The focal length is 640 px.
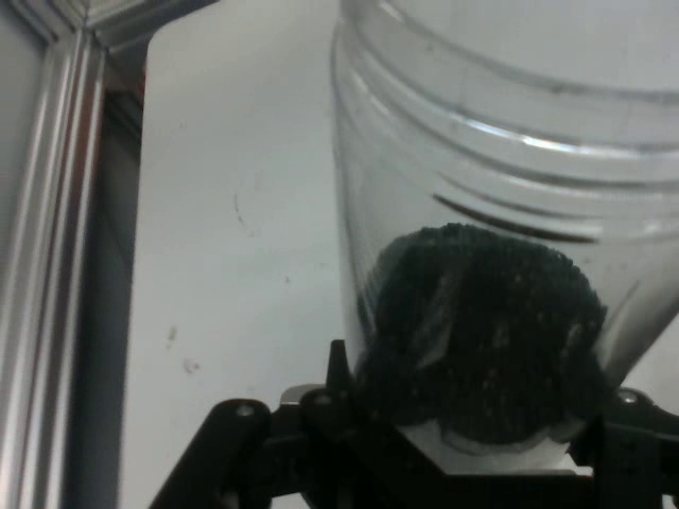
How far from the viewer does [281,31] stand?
2.121ft

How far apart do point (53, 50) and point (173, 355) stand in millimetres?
535

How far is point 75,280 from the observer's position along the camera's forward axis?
2.153ft

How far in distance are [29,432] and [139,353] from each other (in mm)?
116

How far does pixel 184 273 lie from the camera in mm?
548

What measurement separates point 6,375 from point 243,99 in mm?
328

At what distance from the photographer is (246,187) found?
0.568 metres

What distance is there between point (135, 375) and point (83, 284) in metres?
0.197

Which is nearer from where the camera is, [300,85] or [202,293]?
[202,293]

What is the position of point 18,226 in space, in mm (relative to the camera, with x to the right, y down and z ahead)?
(-338, -30, 682)

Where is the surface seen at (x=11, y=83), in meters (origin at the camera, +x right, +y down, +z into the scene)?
(-0.390, -0.204, 0.769)

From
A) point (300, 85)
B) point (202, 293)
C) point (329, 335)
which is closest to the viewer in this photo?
point (329, 335)

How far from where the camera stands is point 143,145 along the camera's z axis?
63.6 cm

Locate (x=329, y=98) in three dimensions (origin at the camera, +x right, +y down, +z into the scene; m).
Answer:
(-0.009, -0.142, 0.581)

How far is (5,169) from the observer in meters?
0.717

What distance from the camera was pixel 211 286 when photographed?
530 mm

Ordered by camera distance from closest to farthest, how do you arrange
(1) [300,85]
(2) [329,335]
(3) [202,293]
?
(2) [329,335]
(3) [202,293]
(1) [300,85]

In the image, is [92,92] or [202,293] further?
[92,92]

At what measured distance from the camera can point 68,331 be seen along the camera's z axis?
0.612 meters

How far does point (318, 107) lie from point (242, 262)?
16.0 cm

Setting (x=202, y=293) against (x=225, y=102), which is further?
(x=225, y=102)

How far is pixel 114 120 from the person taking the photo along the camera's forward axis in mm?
905

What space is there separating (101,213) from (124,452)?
0.386 m
